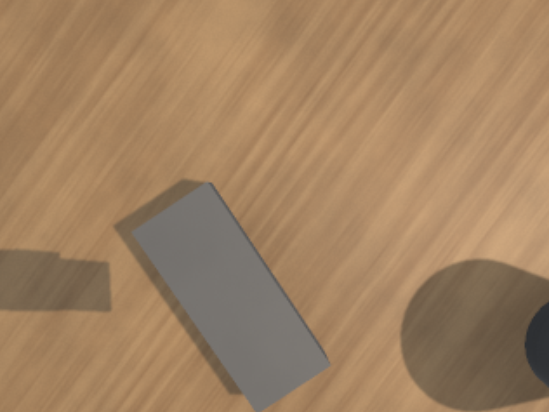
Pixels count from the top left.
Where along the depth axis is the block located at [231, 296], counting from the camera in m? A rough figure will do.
0.23 meters
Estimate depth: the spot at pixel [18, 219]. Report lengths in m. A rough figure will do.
0.25 meters
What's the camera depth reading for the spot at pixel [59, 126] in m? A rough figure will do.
0.25 meters
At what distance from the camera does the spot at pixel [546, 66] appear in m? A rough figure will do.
0.26 meters
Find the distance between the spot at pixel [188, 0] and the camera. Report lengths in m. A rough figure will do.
0.25 meters
